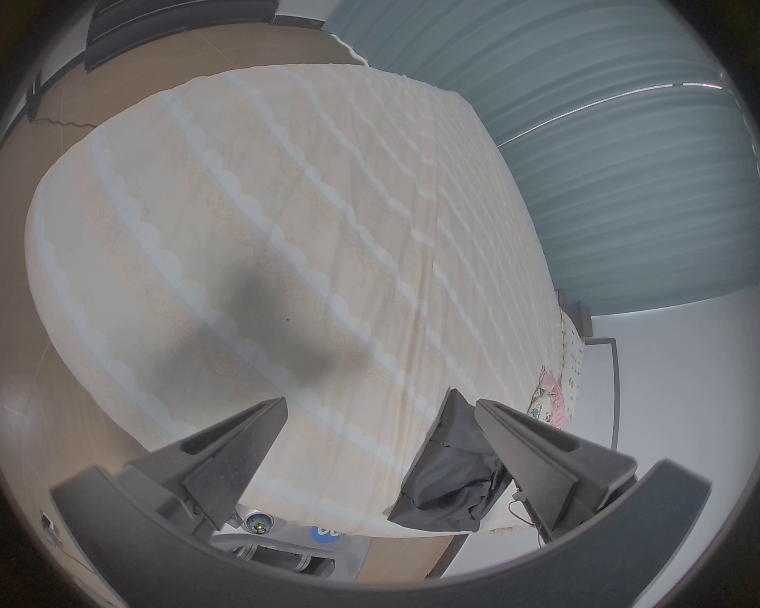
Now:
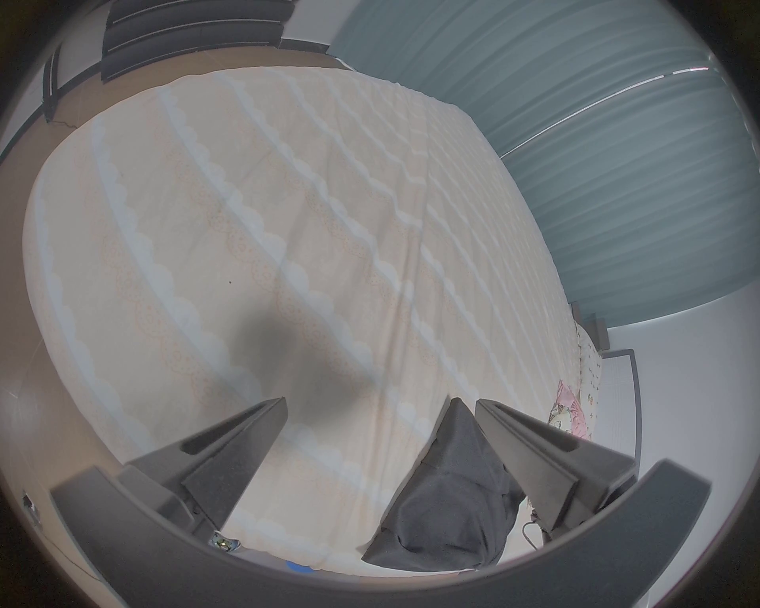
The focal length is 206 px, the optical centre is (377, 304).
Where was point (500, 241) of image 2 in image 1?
[496, 242]
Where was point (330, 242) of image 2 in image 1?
[362, 271]
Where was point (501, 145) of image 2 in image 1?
[498, 134]
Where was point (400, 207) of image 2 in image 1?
[415, 226]
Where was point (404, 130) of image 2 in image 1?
[414, 135]
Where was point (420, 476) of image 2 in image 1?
[430, 452]
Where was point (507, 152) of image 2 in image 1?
[503, 142]
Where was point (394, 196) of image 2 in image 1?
[409, 215]
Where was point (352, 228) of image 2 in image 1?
[378, 255]
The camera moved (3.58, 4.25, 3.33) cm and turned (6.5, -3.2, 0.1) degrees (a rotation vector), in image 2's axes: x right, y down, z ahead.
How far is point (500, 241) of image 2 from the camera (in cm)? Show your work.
Match in image 1: (496, 242)
Lens distortion: too large to triangulate
Depth ≈ 41.1 cm
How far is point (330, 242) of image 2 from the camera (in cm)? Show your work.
Match in image 1: (362, 271)
Lens distortion: small
Corrected for the turn = (362, 271) rotated by (-6.5, 3.2, -0.1) degrees = (374, 295)
Shift in y = 295 − 242 = 53 px
Pixels from centre = 295 − 304 = -9 px
Depth = (focal length × move down − pixels from centre × move ahead) / shift = (206 × 4.25 − (-9) × 3.33) / 53 = (875.5 − (-29.97)) / 53 = 905.47 / 53 = 17.1 cm
